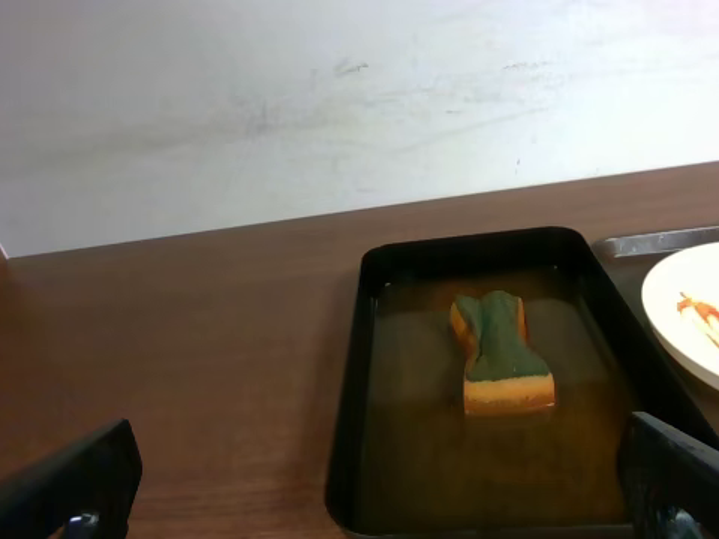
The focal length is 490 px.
If a curtain were drawn across the photo starting from the left edge, would the green-and-yellow sponge at (501, 358) be hidden before the centre is?
No.

Pulling the green-and-yellow sponge at (501, 358) to centre it in the picture: is the trailing edge its left or right side?
Right.

